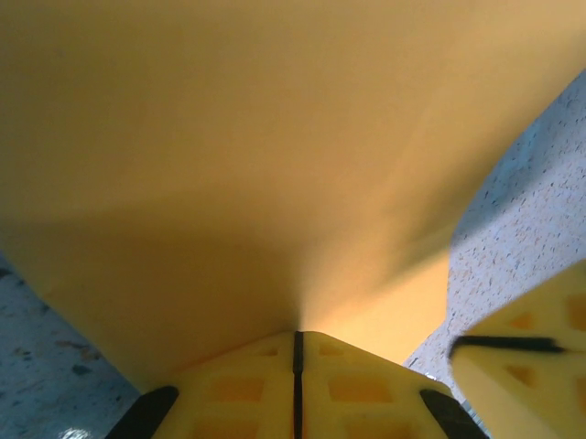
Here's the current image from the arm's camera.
- Need to know if the point at (296, 242) is further from the camera than the point at (427, 370).
- No.
- How far are the point at (385, 105) and the point at (427, 370) from each other? Measure in millimetres.
- 134mm.
- Less than 140mm from the camera: is that where the point at (260, 193) is?
- Yes.
- What is the depth value of the point at (385, 105)? Measure in millimetres.
- 78mm.
- The point at (230, 326) from the point at (553, 263), distance? Measure in millimetres.
- 229mm.
- Tell me the distance from the viewpoint to the point at (553, 263). Measure in millimetres.
- 222mm.
- how far away is the point at (375, 397) from the camera in this shot
Measure in millimetres.
- 63mm.
- Please report the distance between the lens and the point at (230, 326). Measure in millimetres.
- 76mm.
